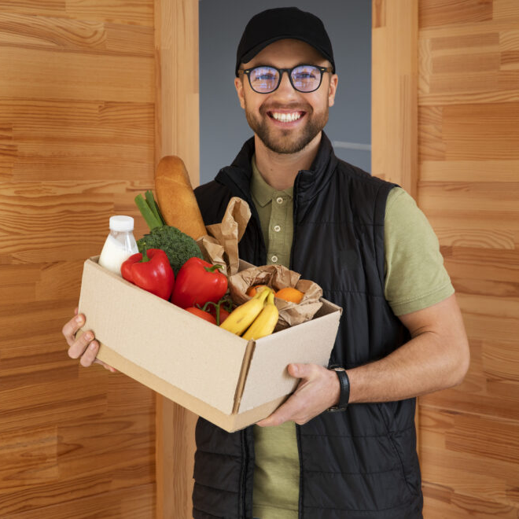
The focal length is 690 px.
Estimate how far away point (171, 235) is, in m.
1.225
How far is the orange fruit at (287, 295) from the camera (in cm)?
118.3
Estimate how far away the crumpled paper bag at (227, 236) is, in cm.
131.2
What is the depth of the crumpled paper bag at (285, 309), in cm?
119.5
